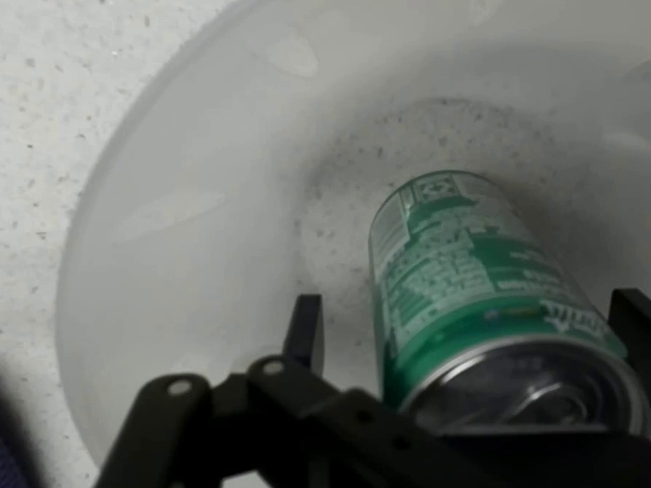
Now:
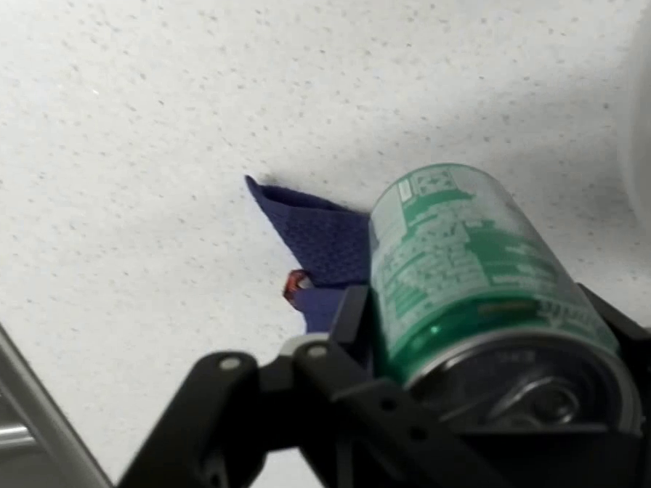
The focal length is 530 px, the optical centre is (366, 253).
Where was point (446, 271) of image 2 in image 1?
moved
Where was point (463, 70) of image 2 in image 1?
out of view
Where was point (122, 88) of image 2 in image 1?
out of view
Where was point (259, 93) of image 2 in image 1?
out of view
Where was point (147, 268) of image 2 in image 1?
out of view
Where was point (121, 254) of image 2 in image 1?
out of view
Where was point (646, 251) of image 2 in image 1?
hidden
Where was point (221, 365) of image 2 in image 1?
on the gripper
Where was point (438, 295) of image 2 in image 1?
moved
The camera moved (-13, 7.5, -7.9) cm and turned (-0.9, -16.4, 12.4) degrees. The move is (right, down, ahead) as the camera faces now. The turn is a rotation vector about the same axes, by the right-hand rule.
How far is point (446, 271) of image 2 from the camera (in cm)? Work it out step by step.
Same point in image 1: it moved, so can't triangulate
Estimated depth ≈ 13.1 cm
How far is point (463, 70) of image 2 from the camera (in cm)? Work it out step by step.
Same point in image 1: out of view, so can't triangulate
Estimated depth ≈ 28.9 cm
